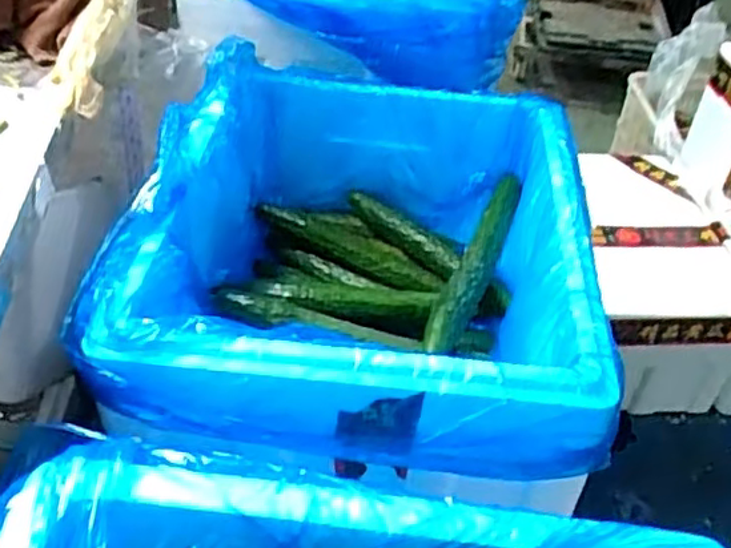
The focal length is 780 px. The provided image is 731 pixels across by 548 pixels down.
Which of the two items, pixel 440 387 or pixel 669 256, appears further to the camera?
pixel 669 256

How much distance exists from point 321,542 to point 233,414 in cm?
17.0

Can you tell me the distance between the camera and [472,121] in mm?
859

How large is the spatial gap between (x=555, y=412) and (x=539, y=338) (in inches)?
3.58

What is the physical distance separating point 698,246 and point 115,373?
1.024 meters

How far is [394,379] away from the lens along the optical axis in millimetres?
542

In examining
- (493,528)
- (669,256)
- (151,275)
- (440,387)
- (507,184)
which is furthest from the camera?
(669,256)

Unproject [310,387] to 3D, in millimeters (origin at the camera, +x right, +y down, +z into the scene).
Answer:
(-38, 80, 549)

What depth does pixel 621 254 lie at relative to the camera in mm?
1251

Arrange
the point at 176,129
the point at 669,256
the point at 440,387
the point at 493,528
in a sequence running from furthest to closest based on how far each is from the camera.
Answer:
1. the point at 669,256
2. the point at 176,129
3. the point at 440,387
4. the point at 493,528

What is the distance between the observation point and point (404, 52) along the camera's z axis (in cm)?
93.3

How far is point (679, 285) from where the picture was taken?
3.918 feet

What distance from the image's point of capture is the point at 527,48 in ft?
7.880

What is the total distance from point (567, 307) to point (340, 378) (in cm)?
19.2

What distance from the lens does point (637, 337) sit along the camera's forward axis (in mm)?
1175

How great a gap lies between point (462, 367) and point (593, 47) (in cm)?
199.9

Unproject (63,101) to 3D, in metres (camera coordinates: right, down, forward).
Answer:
(-0.241, -0.137, 0.620)

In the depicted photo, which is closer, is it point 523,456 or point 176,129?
point 523,456

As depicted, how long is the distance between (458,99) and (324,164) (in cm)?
17.0

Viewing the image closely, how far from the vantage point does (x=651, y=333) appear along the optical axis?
1172 mm

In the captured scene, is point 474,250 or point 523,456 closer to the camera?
point 523,456

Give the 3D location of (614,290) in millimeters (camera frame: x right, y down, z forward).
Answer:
(373, 25, 1166)

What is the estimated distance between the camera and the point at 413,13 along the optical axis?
89.1 centimetres
